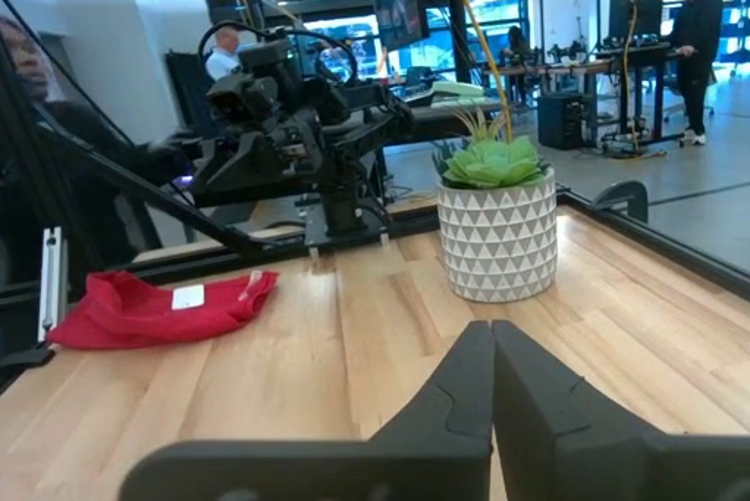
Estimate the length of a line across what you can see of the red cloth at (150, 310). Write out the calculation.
Physical size: about 22.4 cm
Endpoints: (72, 310), (259, 310)
Size in the image = 259 - 72 = 187 px
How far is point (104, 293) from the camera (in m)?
0.513
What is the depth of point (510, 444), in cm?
8.3
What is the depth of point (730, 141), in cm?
447.3
